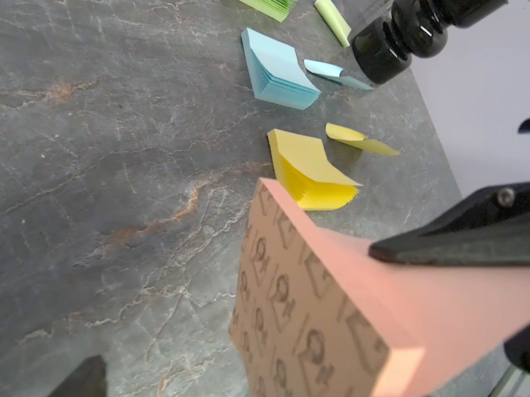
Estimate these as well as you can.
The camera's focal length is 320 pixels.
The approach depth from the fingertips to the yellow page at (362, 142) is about 337 mm.
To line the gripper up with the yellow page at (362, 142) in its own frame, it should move 173 mm right and 47 mm down.
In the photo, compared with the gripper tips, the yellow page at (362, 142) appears higher.
